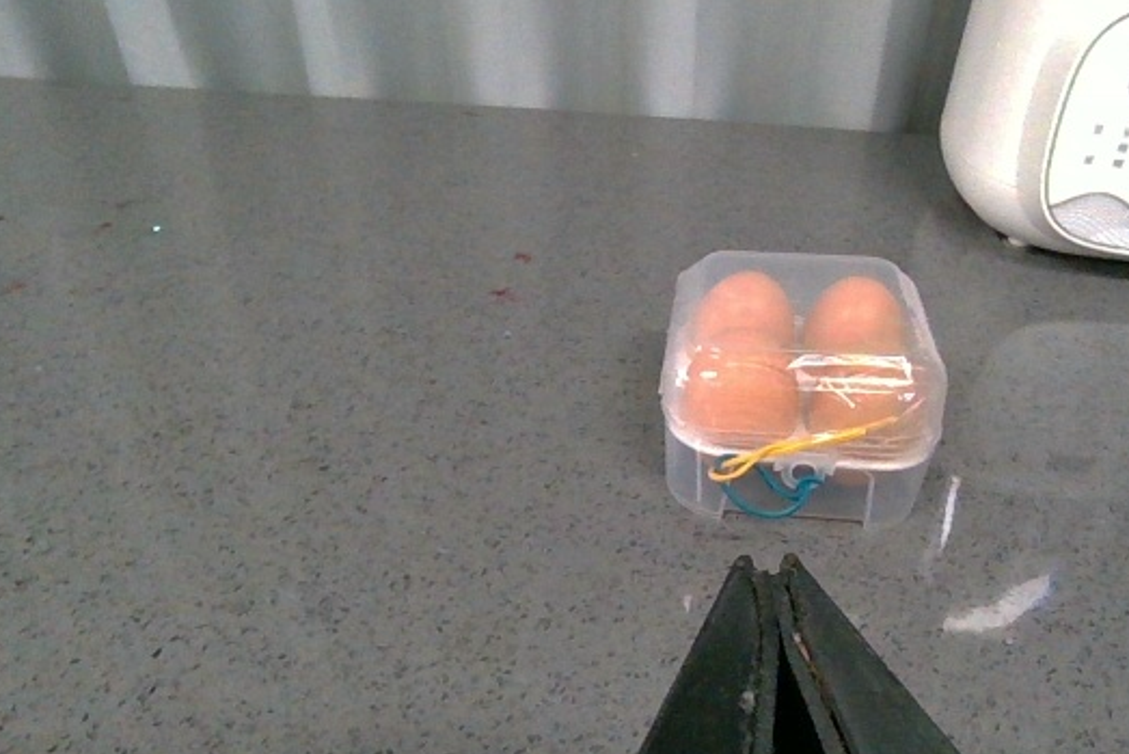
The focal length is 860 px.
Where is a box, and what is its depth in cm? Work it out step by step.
Position in the image: (804, 377)
Edge pixels: (661, 377), (943, 397)
Span in the image = √((943 - 661)² + (397 - 377)²) = 283 px
Real span ≈ 9.9 cm
Distance = focal length × real span / span in the image = 860 × 9.9 / 283 = 30.1 cm
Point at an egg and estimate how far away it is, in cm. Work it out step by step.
Position in the image: (747, 301)
Edge pixels: (698, 307), (791, 309)
Span in the image = √((791 - 698)² + (309 - 307)²) = 93 px
Real span ≈ 3.6 cm
Distance = focal length × real span / span in the image = 860 × 3.6 / 93 = 33.3 cm
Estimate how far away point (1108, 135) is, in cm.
45.0
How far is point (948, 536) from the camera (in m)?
0.314
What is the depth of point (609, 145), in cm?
66.2
